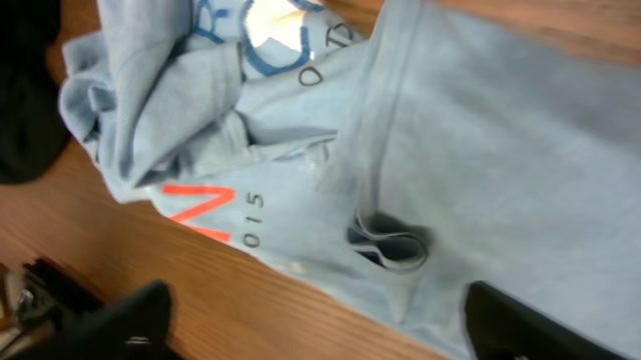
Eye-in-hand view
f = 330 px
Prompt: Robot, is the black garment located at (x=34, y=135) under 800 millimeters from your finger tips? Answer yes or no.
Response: Yes

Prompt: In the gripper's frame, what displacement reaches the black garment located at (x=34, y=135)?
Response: 304 millimeters to the left, 29 millimeters down, 257 millimeters forward

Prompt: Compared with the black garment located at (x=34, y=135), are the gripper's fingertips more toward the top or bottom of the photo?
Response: Bottom

